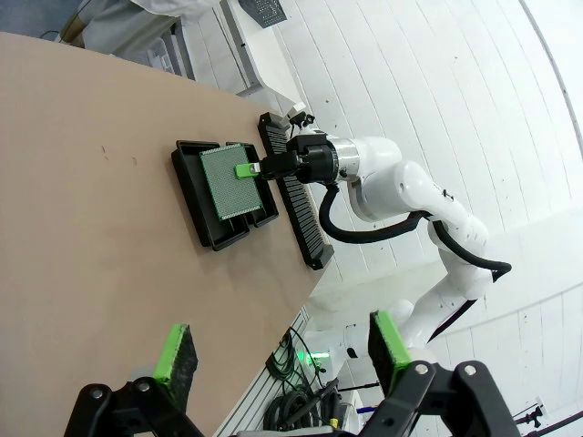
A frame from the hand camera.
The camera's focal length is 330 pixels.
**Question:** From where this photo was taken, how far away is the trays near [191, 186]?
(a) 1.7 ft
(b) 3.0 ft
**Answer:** (a) 1.7 ft

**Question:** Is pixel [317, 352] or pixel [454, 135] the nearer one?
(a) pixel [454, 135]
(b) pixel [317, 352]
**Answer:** (b) pixel [317, 352]

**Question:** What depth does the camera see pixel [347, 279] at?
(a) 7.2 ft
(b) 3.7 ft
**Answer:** (a) 7.2 ft

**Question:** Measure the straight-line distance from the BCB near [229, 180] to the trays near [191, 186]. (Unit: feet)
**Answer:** 0.2 ft

